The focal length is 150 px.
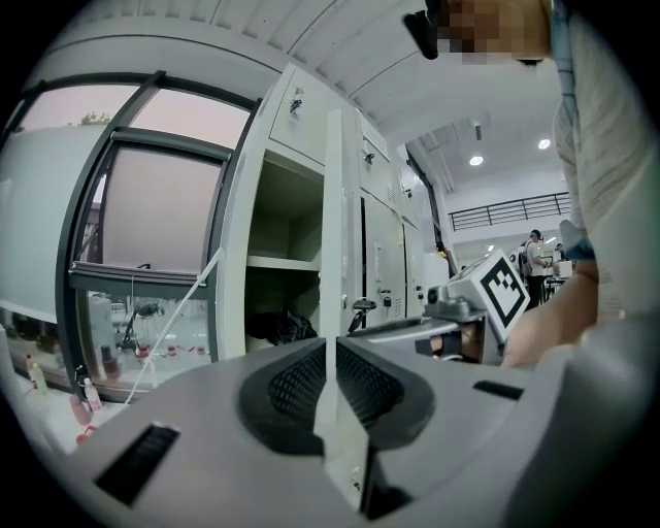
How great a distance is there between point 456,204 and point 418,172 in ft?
7.68

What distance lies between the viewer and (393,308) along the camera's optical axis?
19.89 inches

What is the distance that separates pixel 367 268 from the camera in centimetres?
40.9

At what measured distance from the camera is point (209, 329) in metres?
0.65

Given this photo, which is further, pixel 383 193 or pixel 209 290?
pixel 209 290

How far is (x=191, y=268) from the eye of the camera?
64.1 centimetres

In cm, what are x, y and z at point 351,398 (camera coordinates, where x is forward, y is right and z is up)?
(9.1, 1.4, -9.3)

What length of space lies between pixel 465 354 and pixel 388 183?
626mm

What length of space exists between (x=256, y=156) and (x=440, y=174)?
6349mm

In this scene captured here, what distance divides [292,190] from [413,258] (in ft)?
1.80

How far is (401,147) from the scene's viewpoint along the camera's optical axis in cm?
214.2

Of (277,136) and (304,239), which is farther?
(304,239)

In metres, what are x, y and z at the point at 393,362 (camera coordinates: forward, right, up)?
(0.072, 0.033, -0.050)

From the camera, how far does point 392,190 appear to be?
22.75 inches

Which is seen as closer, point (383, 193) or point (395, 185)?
point (383, 193)

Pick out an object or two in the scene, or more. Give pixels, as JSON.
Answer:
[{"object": "shelf", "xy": [281, 265]}]

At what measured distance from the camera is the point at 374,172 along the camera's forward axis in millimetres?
499

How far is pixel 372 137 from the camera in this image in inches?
20.93
